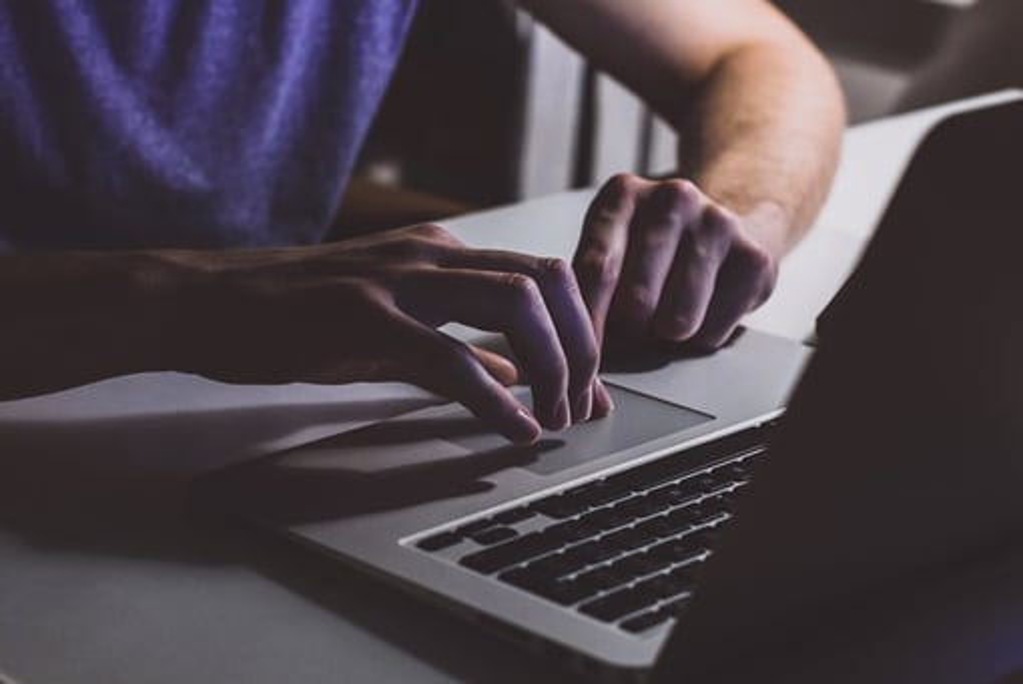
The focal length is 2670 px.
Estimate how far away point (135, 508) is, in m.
1.23
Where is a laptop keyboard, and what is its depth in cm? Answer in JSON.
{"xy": [614, 534], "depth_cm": 115.6}
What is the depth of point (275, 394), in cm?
138.0
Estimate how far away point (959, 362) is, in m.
0.97
